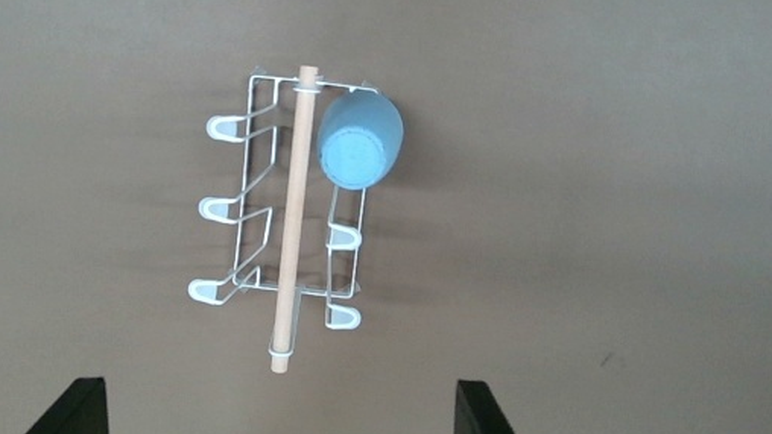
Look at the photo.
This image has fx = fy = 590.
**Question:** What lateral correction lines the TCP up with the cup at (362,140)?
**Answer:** Right by 0.045 metres

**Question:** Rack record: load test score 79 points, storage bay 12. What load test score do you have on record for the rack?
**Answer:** The rack's recorded load test score is 79 points.

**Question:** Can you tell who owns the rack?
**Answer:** No, I can't tell from the photo who owns the rack.

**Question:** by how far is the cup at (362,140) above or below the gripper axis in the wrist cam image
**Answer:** Up by 0.077 metres

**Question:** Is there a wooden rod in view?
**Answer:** Yes, there is a light wooden rod in view.

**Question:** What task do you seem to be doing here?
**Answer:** I seem to be hanging cups on a rack or taking them off it.

